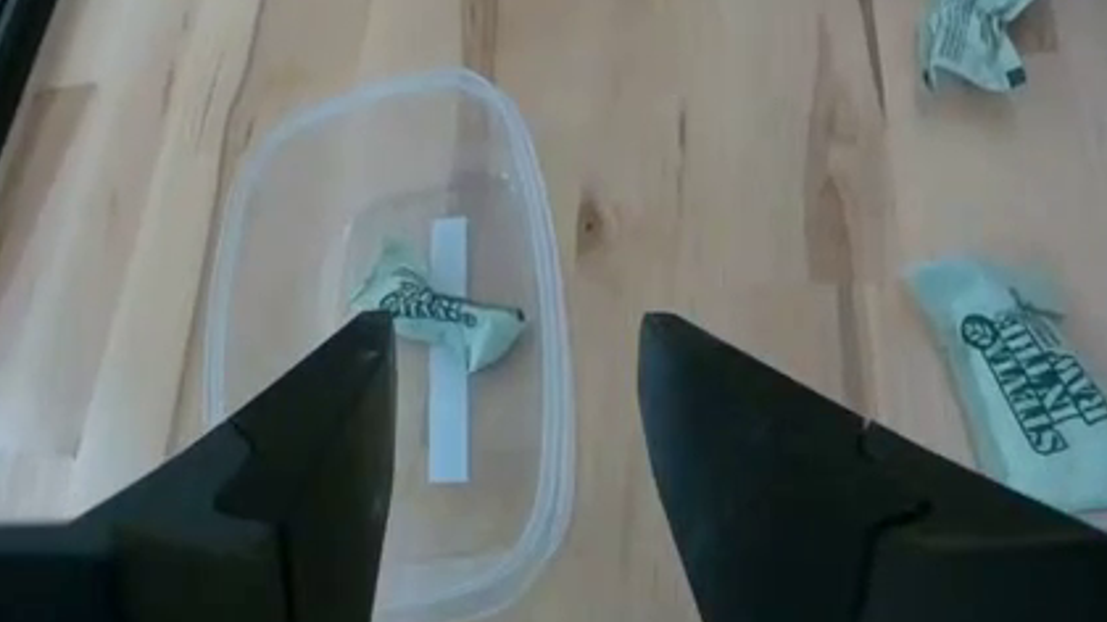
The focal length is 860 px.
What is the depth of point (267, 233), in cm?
30.7
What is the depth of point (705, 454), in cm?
8.5
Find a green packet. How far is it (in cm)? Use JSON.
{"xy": [1063, 452], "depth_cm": 18.7}
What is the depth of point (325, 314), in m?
0.281
